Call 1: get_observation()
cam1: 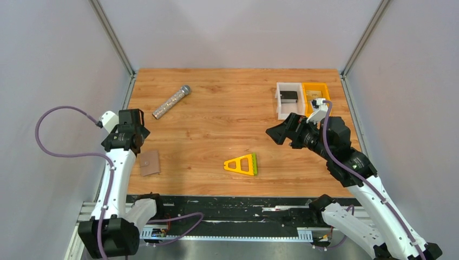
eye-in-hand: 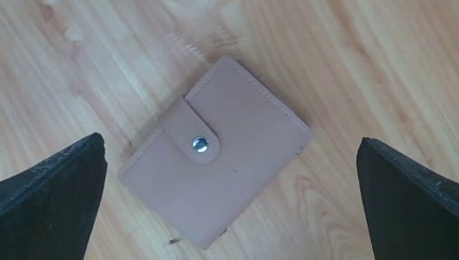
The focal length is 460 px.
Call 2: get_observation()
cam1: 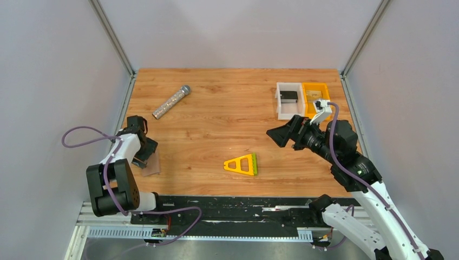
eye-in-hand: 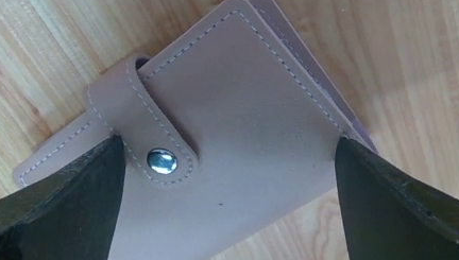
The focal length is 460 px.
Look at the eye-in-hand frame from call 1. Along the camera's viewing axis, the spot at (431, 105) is 31.3 cm out.
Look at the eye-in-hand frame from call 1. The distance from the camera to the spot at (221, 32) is 29.8 cm.
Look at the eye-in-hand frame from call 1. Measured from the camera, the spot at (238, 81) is 28.6 cm away.
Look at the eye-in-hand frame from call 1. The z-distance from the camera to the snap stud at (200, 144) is 28.8 cm.
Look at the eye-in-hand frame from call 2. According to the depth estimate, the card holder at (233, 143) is 14.6 cm from the camera.
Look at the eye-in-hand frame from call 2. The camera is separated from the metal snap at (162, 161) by 14.2 cm.
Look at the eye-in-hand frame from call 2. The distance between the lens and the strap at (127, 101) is 13.4 cm.
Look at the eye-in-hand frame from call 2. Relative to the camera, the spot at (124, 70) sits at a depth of 13.4 cm.
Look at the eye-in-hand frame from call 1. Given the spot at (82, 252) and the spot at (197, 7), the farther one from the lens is the spot at (197, 7).
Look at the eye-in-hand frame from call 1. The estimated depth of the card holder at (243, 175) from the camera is 30.0 cm.
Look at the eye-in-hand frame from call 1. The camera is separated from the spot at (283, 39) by 30.1 cm.
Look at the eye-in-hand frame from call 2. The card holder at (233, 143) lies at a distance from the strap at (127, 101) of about 3.5 cm.
